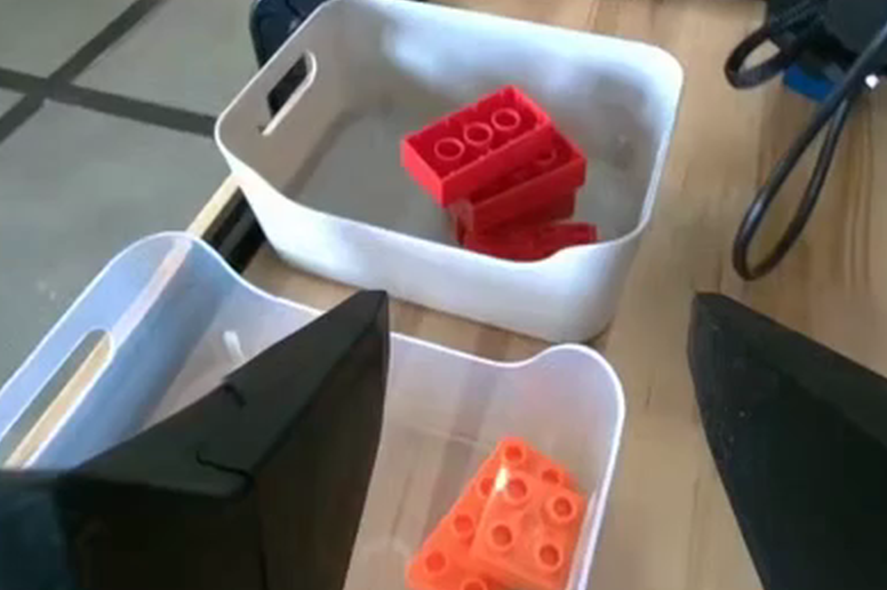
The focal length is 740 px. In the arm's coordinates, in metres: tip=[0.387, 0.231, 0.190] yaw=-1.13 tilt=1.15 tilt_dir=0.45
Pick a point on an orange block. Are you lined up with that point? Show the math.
Orange block: pixel (531, 517)
Where the gripper would land if lowered straight down: below the picture
Offset right in the picture ≈ -0.001 m
Offset up in the picture ≈ 0.042 m
Picture right, in the arm's axes = (cos(yaw), sin(yaw)) = (cos(-1.13), sin(-1.13)) = (0.427, -0.904)
Picture up, in the arm's axes = (-sin(yaw), cos(yaw)) = (0.904, 0.427)
Move = offset right · picture right + offset up · picture up = -0.001 · (0.427, -0.904) + 0.042 · (0.904, 0.427) = (0.038, 0.019) m
Goal = tip + move = (0.387, 0.231) + (0.038, 0.019) = (0.425, 0.250) m
Length of the move = √(0.038² + 0.019²) = 0.042 m
Lined up (within 0.02 m)? 0.042 ≥ 0.02, so no
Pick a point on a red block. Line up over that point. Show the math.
Red block: pixel (485, 140)
Where the gripper would land if lowered straight down: below the picture
Offset right in the picture ≈ -0.014 m
Offset up in the picture ≈ 0.200 m
Picture right, in the arm's axes = (cos(yaw), sin(yaw)) = (cos(-1.13), sin(-1.13)) = (0.427, -0.904)
Picture up, in the arm's axes = (-sin(yaw), cos(yaw)) = (0.904, 0.427)
Move = offset right · picture right + offset up · picture up = -0.014 · (0.427, -0.904) + 0.200 · (0.904, 0.427) = (0.175, 0.098) m
Goal = tip + move = (0.387, 0.231) + (0.175, 0.098) = (0.562, 0.329) m
Length of the move = √(0.175² + 0.098²) = 0.201 m
Lined up to begin with (within 0.02 m)? 0.201 ≥ 0.02, so no
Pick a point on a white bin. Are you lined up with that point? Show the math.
White bin: pixel (403, 58)
Where the gripper would land if lowered straight down: below the picture
Offset right in the picture ≈ -0.061 m
Offset up in the picture ≈ 0.299 m
Picture right, in the arm's axes = (cos(yaw), sin(yaw)) = (cos(-1.13), sin(-1.13)) = (0.427, -0.904)
Picture up, in the arm's axes = (-sin(yaw), cos(yaw)) = (0.904, 0.427)
Move = offset right · picture right + offset up · picture up = -0.061 · (0.427, -0.904) + 0.299 · (0.904, 0.427) = (0.244, 0.183) m
Goal = tip + move = (0.387, 0.231) + (0.244, 0.183) = (0.631, 0.414) m
Length of the move = √(0.244² + 0.183²) = 0.305 m
Lined up (within 0.02 m)? 0.305 ≥ 0.02, so no
